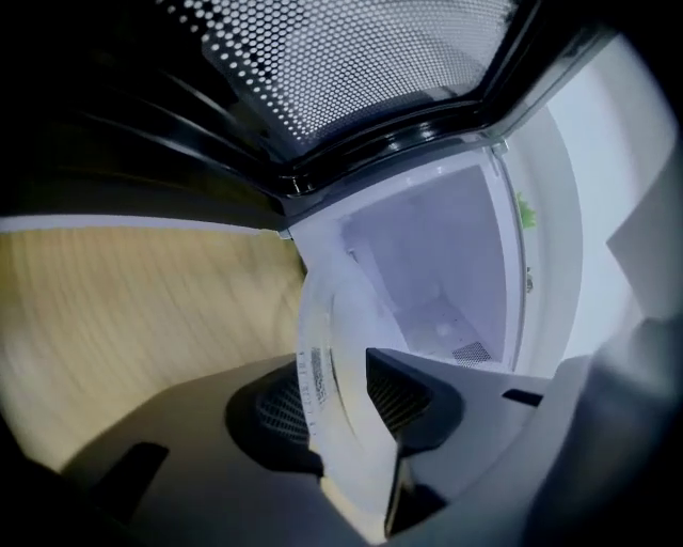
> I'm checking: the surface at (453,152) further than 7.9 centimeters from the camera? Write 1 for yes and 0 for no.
1
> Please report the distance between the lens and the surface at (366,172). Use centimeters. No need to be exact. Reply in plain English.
It's about 12 centimeters away.
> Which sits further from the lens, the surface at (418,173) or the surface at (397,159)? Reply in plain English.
The surface at (418,173) is the more distant one.
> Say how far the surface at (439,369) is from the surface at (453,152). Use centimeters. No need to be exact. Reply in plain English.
approx 17 centimeters
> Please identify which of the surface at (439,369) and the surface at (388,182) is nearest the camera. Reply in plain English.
The surface at (439,369) is in front.
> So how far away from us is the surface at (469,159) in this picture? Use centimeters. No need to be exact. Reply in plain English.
I'd say 11 centimeters.
